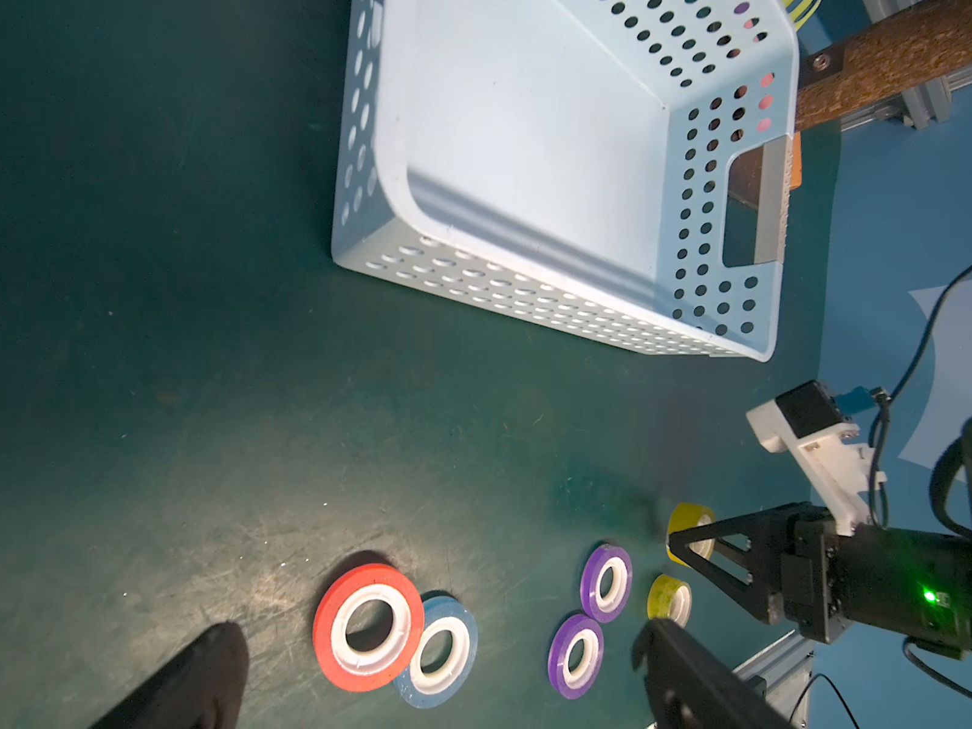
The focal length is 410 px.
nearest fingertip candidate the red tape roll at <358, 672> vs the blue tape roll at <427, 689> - The red tape roll.
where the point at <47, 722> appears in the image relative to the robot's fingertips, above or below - Below.
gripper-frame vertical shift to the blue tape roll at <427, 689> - Down by 153 mm.
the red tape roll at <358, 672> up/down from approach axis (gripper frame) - Down by 116 mm.
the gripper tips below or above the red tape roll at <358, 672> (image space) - Above.
